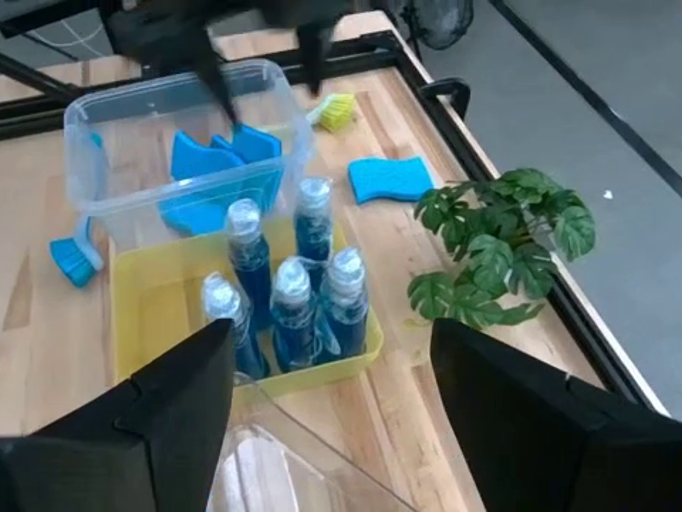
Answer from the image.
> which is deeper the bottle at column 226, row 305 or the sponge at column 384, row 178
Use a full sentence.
In terms of distance to the camera, between the bottle at column 226, row 305 and the sponge at column 384, row 178 the larger belongs to the sponge.
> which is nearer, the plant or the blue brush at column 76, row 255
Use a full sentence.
Looking at the plant and the blue brush at column 76, row 255, the camera sits closer to the plant.
